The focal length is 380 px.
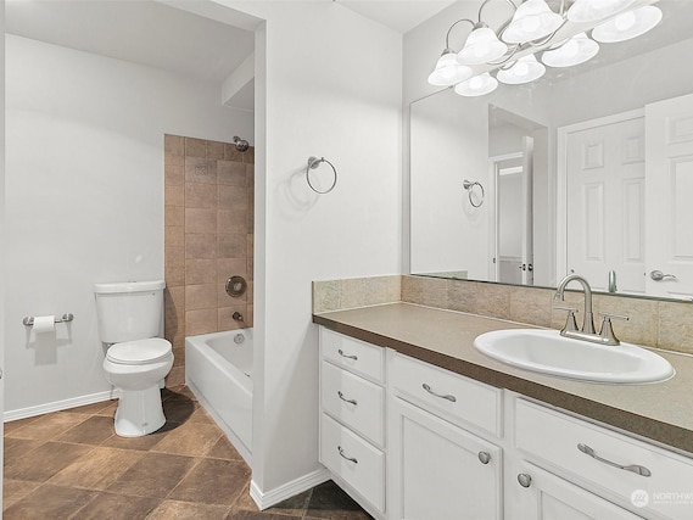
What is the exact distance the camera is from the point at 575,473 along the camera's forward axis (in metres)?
0.93

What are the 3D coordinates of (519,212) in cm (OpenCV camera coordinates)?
(77, -21, 174)

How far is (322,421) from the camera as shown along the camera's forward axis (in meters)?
1.84

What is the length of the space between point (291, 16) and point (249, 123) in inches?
65.4

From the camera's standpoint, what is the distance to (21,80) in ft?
7.69

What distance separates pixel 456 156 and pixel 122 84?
2.39 meters

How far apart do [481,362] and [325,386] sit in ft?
2.88

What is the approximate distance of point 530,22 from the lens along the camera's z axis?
1454 millimetres

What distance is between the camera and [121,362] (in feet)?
7.24

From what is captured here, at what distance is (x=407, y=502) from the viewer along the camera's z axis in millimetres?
1414

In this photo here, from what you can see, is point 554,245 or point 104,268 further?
point 104,268

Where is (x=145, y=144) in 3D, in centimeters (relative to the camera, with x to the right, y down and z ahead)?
(-150, -86, 279)

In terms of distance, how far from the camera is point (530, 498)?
40.6 inches

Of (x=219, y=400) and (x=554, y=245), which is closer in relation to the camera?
(x=554, y=245)

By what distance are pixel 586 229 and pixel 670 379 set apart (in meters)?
0.64

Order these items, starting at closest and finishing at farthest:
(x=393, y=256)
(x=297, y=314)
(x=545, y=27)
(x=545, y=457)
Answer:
(x=545, y=457) → (x=545, y=27) → (x=297, y=314) → (x=393, y=256)

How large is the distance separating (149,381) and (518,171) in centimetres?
233

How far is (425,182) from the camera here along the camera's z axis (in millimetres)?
2149

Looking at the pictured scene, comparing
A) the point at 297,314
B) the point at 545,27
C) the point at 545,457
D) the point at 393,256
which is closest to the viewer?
the point at 545,457

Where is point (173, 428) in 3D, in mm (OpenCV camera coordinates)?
(-1096, 1062, 2377)

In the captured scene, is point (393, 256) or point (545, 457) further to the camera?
point (393, 256)

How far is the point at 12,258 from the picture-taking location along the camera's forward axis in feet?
7.72

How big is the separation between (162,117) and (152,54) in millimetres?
432
